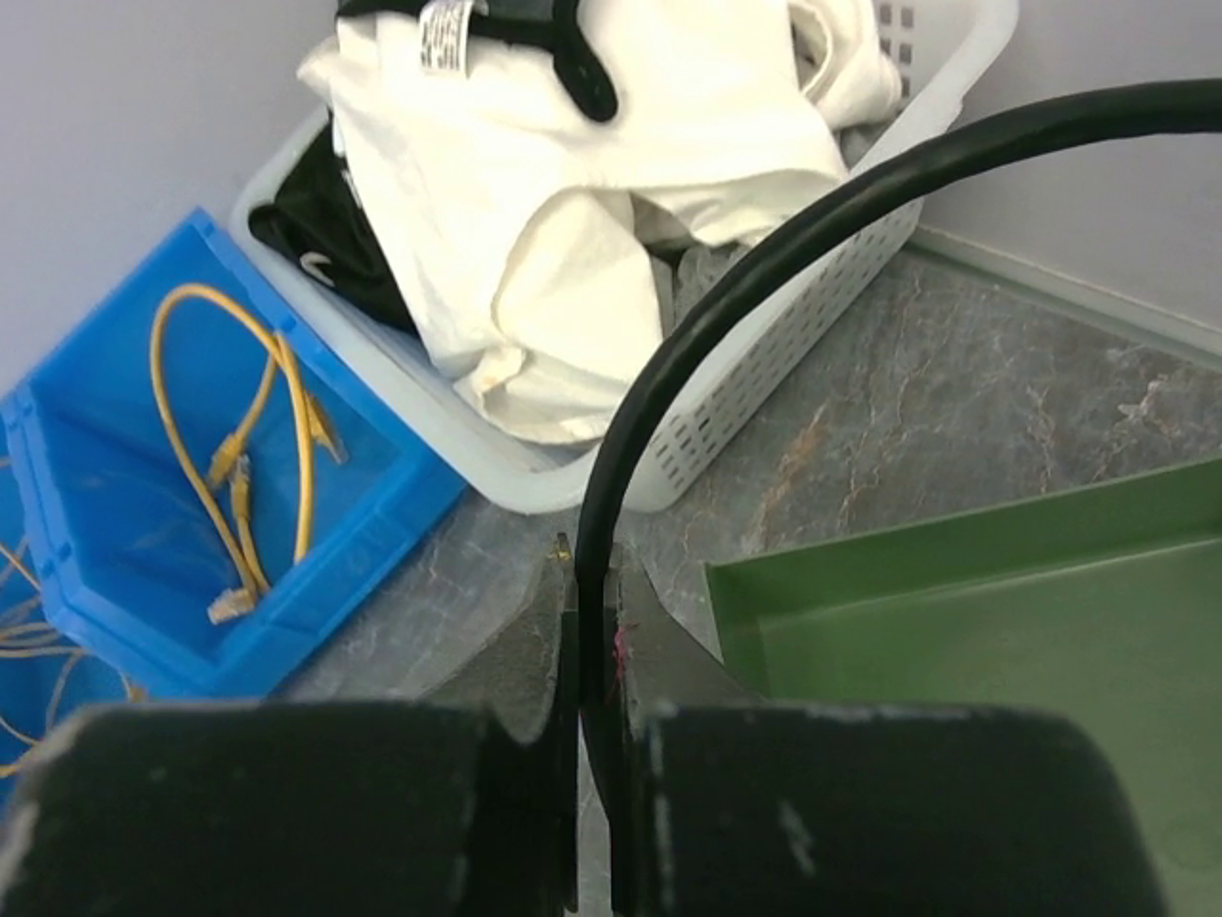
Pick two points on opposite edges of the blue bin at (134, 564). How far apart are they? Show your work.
Actual span ~ 16.0 cm
Edge pixels: (59, 626), (330, 354)
Apparent span = sqrt((330 - 59)**2 + (626 - 354)**2) = 384 px
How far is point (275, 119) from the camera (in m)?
0.480
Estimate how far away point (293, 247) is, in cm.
38.0
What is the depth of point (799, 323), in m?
0.304
